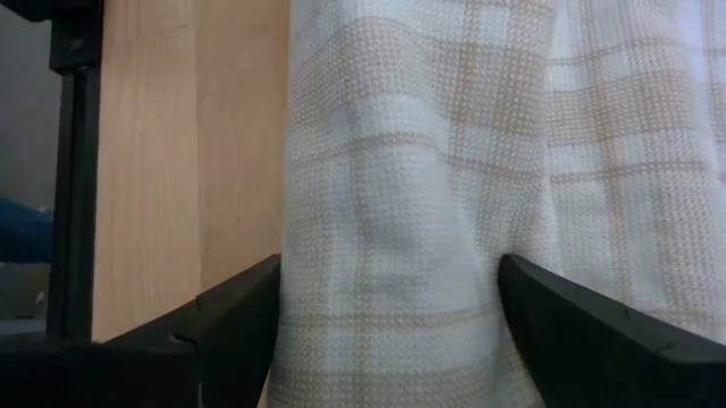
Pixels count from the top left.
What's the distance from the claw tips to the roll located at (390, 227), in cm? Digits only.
2.6

